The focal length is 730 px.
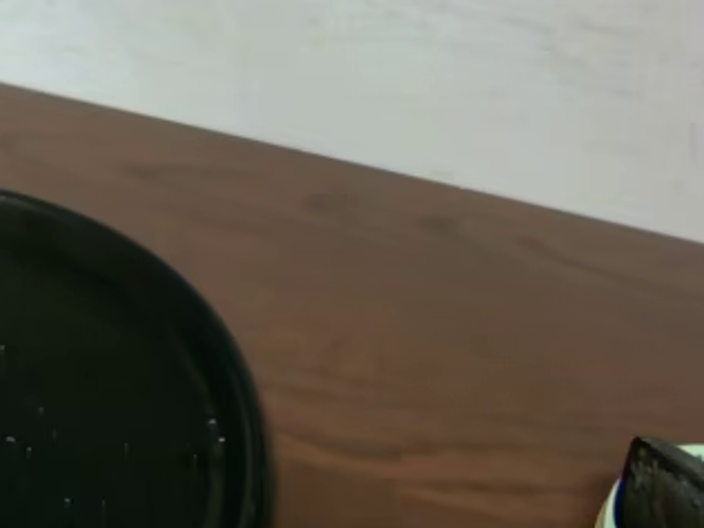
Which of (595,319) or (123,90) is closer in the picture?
(595,319)

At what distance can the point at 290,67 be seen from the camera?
60.1 cm

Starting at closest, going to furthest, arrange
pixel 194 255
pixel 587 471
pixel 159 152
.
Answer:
pixel 587 471
pixel 194 255
pixel 159 152

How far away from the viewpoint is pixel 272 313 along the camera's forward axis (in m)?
0.426

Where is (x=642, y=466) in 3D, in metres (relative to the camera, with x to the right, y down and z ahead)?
(0.033, 0.023, 0.090)

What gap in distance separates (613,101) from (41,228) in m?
0.456

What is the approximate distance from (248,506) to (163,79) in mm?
426

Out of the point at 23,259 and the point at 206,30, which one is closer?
the point at 23,259

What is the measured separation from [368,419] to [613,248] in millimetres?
339

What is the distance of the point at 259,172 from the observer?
1.913 ft

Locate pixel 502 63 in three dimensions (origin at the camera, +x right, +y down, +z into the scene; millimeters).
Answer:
(118, -162, 596)

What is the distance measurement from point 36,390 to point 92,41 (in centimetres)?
37.8

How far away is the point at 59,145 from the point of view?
0.536m

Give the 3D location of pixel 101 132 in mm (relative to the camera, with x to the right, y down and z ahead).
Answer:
(-208, -109, 574)

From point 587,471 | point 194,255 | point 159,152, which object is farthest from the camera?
point 159,152

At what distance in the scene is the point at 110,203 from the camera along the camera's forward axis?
0.483 metres

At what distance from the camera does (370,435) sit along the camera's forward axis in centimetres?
36.1

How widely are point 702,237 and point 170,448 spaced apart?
0.534 m

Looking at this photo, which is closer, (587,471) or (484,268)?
(587,471)

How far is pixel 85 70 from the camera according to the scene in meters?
0.605

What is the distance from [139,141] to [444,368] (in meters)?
0.319

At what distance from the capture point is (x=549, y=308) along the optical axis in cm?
51.1

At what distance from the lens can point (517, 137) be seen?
0.628m
